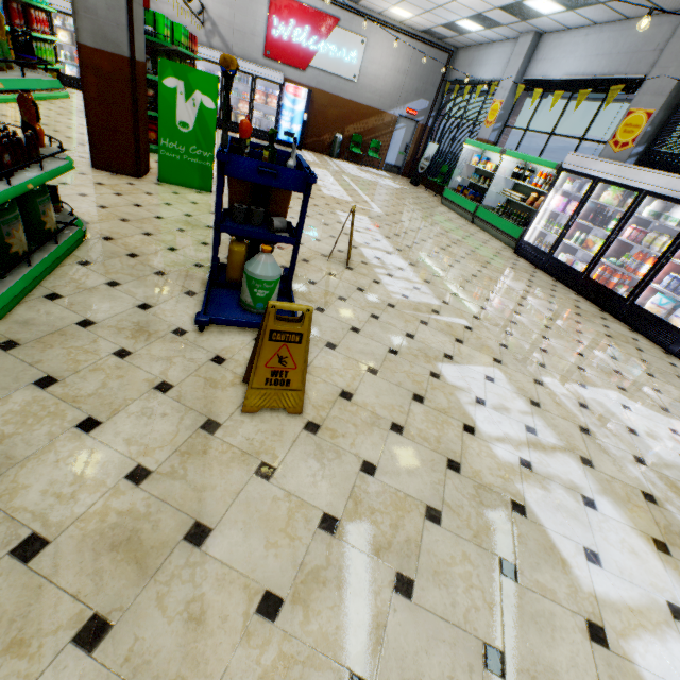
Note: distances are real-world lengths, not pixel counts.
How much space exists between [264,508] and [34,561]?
90cm

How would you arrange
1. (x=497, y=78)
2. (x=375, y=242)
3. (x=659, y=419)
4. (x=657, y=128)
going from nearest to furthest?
(x=659, y=419), (x=375, y=242), (x=657, y=128), (x=497, y=78)

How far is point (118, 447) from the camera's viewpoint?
1.79 m

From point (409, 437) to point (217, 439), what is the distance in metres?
1.28

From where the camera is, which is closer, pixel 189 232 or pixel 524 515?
pixel 524 515

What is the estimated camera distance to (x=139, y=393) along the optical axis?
6.89 ft

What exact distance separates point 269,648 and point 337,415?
129 centimetres

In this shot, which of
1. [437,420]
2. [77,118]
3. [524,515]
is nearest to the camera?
[524,515]

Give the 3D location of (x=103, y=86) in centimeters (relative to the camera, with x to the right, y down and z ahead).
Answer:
(-333, -357, 479)

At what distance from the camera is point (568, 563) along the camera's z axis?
1.92 meters

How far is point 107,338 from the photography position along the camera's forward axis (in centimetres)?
241

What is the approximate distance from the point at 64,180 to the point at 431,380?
5475mm

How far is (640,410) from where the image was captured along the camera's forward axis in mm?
3594

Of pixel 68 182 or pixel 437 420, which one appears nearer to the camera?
pixel 437 420

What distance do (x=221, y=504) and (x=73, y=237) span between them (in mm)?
3001

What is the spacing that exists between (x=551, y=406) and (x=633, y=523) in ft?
3.61

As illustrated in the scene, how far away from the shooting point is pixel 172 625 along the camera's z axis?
128 cm

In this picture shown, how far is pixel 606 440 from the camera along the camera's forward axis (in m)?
2.99

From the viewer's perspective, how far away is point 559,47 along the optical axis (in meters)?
9.17

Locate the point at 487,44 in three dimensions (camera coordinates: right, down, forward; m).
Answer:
(5.21, -10.48, 12.05)

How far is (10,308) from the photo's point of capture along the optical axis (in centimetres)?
237

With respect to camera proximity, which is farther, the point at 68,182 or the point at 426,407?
the point at 68,182

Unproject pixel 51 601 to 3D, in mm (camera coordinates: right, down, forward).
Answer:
(-1059, 961, 1248)
